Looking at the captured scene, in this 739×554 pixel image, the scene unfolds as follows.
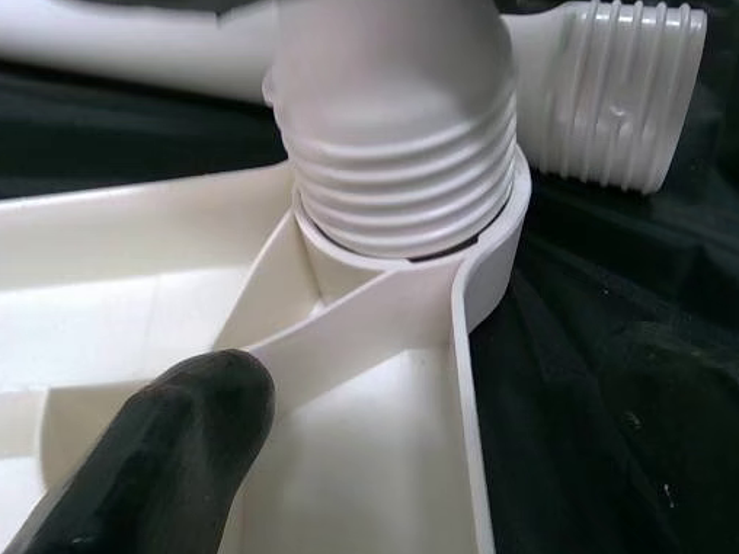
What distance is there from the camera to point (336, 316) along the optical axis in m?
0.126

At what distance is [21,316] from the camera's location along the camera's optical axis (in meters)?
0.179

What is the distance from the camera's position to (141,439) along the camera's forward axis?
0.068 m

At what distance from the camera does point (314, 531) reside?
12.6 cm

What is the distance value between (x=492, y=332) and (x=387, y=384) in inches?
1.25

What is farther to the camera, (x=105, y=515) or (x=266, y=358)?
(x=266, y=358)

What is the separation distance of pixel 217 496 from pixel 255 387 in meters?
0.020

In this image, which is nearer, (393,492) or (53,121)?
(393,492)

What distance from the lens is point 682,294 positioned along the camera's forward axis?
0.152 m

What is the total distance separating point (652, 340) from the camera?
0.087m

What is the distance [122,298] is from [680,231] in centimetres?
16.1

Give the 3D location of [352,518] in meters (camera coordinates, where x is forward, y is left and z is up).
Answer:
(0.127, 0.004, -0.052)

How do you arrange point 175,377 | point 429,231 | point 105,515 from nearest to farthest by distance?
point 105,515 → point 175,377 → point 429,231

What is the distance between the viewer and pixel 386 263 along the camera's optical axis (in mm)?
127

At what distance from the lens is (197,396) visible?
81 mm

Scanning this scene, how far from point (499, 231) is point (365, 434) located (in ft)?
0.181

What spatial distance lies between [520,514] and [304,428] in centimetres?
5.2

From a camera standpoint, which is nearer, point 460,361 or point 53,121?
point 460,361

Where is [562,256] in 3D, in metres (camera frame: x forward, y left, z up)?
(0.164, -0.054, 0.006)

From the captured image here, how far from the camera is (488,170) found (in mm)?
117

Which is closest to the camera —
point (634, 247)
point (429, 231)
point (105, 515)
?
point (105, 515)

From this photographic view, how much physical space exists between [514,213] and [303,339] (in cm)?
5.3

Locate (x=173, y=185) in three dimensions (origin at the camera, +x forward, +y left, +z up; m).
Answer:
(0.159, 0.052, 0.025)
